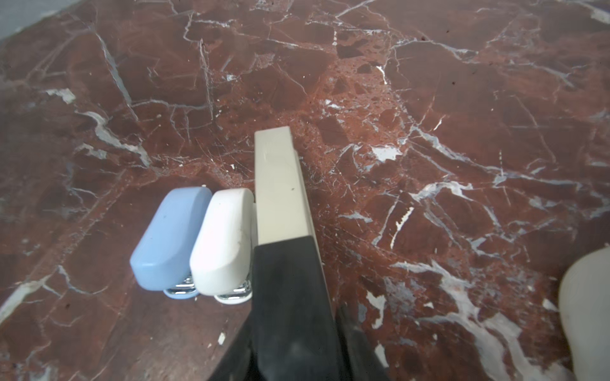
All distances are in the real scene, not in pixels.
* **straight-line distance the point at <120, 123> to the point at <492, 159>:** 13 in
* **the point at <483, 43> depth:** 9 in
* **depth at the point at <516, 161>:** 6 in
